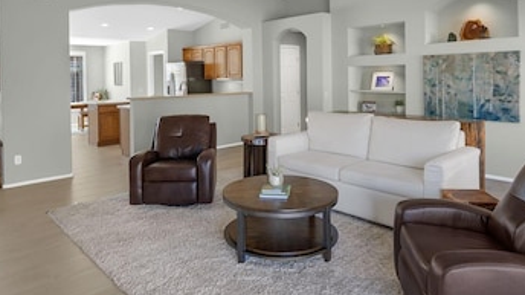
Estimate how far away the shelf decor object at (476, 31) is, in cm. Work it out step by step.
Opposite edges: (459, 32), (489, 32)
True size ~ 39.8 cm
Size in pixels = 489 - 459 = 30 px
Focal length ~ 410 px
Distance from the camera = focal length * true size / size in pixels = 410 * 39.8 / 30 = 543.9 cm
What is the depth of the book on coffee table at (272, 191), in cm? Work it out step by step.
Opposite edges: (259, 192), (289, 192)
True size ~ 22.1 cm
Size in pixels = 289 - 259 = 30 px
Distance from the camera = focal length * true size / size in pixels = 410 * 22.1 / 30 = 302.0 cm
